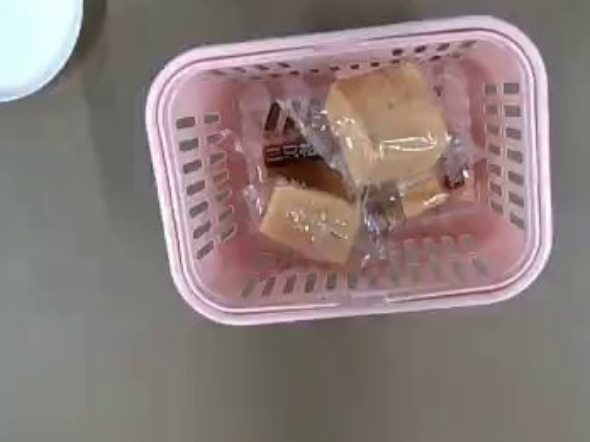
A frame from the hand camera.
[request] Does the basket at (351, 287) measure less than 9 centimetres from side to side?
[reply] no
